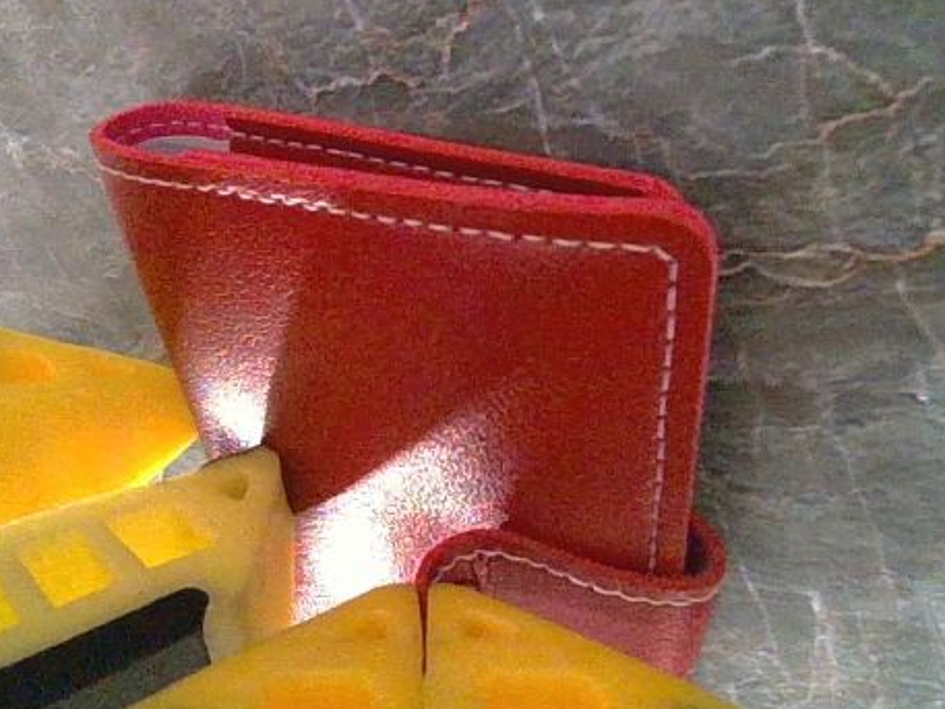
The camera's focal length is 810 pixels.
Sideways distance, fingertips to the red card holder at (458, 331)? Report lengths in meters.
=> Right 0.003 m.
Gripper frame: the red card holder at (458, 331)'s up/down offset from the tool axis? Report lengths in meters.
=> Up 0.035 m.
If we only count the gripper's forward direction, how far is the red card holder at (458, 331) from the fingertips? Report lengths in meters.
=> 0.007 m.
